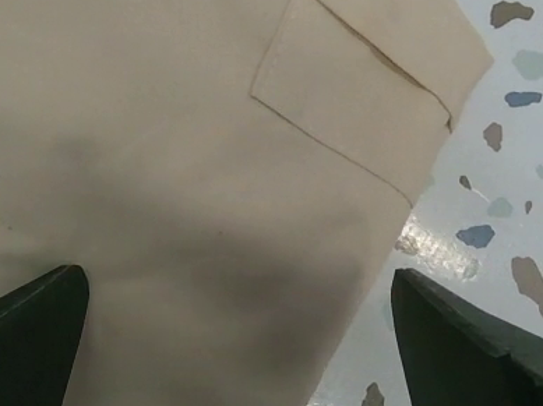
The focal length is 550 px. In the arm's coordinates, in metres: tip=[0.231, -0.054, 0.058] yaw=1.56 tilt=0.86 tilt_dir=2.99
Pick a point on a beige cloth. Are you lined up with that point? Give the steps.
Beige cloth: pixel (182, 76)
Going straight down, the gripper lands at: (233, 280)
Gap right in the image ≈ -0.016 m
Gap up in the image ≈ 0.058 m
Image right, in the arm's axes = (cos(yaw), sin(yaw)) = (cos(1.56), sin(1.56)) = (0.011, 1.000)
Image up, in the arm's axes = (-sin(yaw), cos(yaw)) = (-1.000, 0.011)
Move = gap right · image right + gap up · image up = -0.016 · (0.011, 1.000) + 0.058 · (-1.000, 0.011) = (-0.058, -0.015) m
Target = tip + move = (0.231, -0.054) + (-0.058, -0.015) = (0.173, -0.069) m
Length of the move = √((-0.058)² + (-0.015)²) = 0.060 m
Lined up (within 0.02 m)? 0.060 ≥ 0.02, so no
